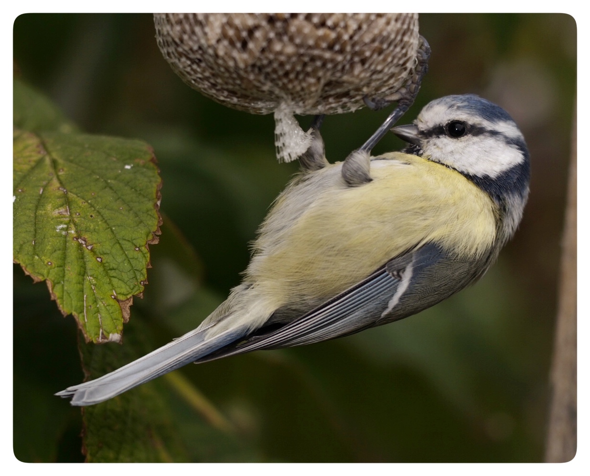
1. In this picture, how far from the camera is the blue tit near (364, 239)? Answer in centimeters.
~19.3cm.
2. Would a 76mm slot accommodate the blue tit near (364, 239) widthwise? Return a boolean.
True
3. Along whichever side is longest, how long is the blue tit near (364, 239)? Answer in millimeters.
~110mm.
